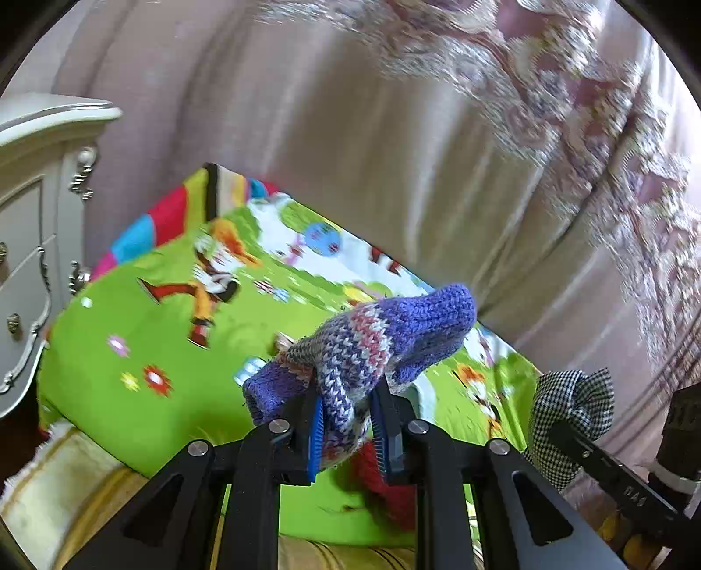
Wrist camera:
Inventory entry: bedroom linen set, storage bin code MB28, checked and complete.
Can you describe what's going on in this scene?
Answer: A black gripper is holding a chunky knitted item above a bright green bed cover printed with cartoon characters and flowers. Behind it hang shiny mauve curtains with ornate embroidery, and a pale piece of furniture with decorative handles stands on the left. On the right, another dark mechanical arm is next to a bundle of black-and-white checked fabric.
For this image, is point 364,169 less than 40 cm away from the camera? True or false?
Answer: false
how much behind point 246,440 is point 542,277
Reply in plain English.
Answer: That's about 54.0 cm.
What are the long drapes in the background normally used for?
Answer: They're normally used to cover a window, blocking light and giving privacy.
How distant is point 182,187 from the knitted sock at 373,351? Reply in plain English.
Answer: ~35.0 cm
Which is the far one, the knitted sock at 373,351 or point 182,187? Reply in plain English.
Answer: Point 182,187 is further away.
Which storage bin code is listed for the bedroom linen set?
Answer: The listed storage bin code is MB28.
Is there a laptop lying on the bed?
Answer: No, there's no laptop on the bed.
